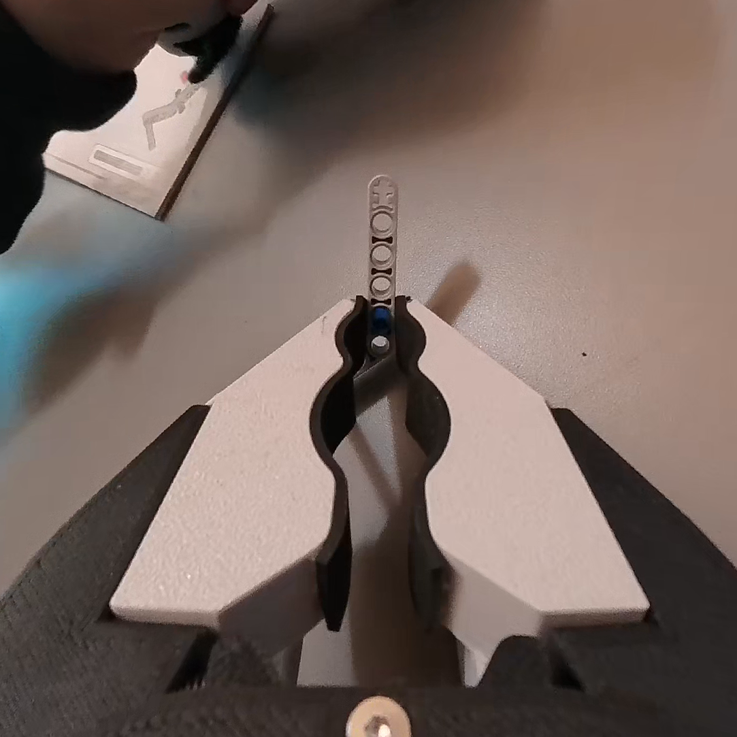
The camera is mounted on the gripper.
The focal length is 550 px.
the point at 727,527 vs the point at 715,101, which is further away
The point at 715,101.

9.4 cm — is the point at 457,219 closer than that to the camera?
No.

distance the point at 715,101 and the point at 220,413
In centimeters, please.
14.0 cm.

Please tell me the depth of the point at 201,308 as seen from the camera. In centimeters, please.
20.5 cm.

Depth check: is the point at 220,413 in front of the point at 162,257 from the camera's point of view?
Yes.

